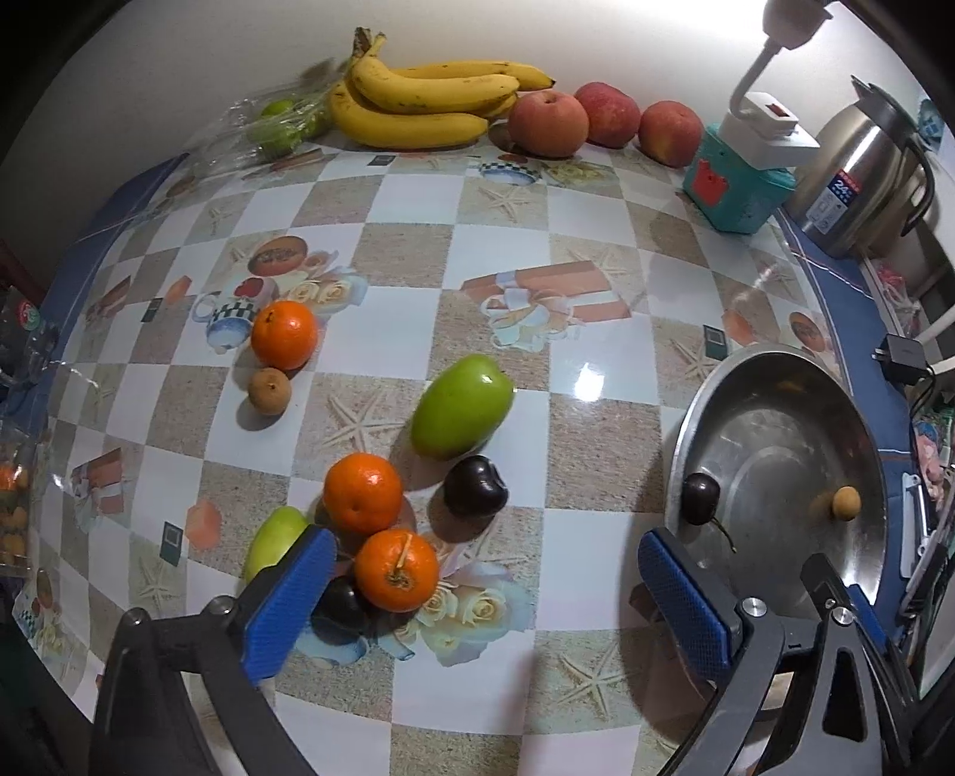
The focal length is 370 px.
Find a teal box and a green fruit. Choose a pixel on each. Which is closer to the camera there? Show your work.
Teal box: at (734, 195), depth ~ 21.5 cm
Green fruit: at (469, 400), depth ~ 15.7 cm
Comparison: 15.7 < 21.5
Closer: green fruit
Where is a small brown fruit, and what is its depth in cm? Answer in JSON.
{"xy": [270, 389], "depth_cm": 16.8}
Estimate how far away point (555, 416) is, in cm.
19.1
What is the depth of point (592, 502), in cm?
17.7
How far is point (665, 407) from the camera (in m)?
0.20
